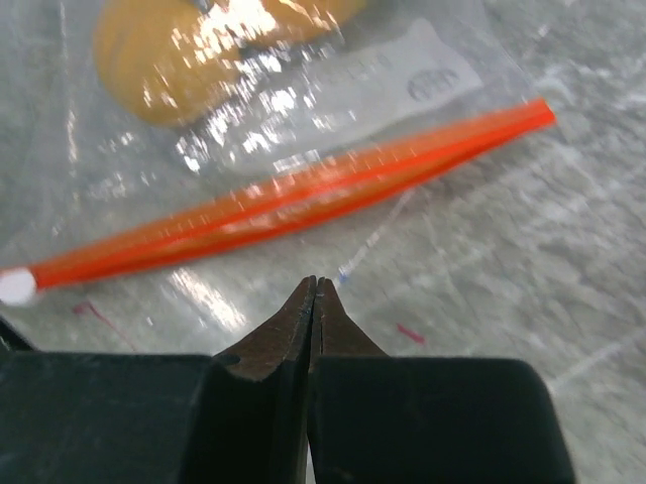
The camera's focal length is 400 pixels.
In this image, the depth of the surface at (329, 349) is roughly 8.2 centimetres.
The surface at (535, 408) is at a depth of 3.1 centimetres.
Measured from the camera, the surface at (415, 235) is 21.1 centimetres away.
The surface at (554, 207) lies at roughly 21.3 centimetres from the camera.
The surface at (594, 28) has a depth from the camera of 22.3 centimetres.
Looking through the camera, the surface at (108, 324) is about 20.5 centimetres away.
